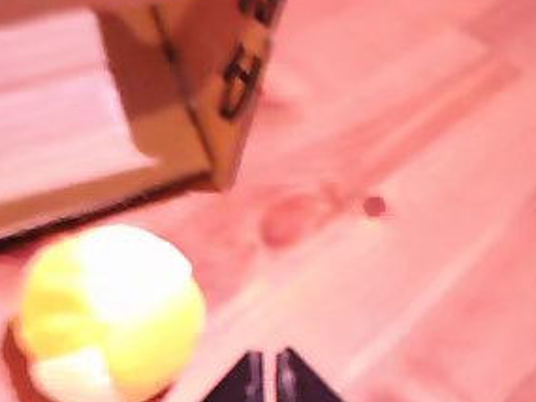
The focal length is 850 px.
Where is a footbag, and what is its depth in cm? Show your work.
Pixel: (111, 316)
Edges: (23, 352), (196, 283)
Apparent size = √((196 − 23)² + (352 − 283)²) = 186 px
Physical size ≈ 5.5 cm
Distance = focal length × physical size / apparent size = 850 × 5.5 / 186 = 25.1 cm
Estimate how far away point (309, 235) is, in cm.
34.1
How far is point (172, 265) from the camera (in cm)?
26.1
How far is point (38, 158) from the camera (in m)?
0.311
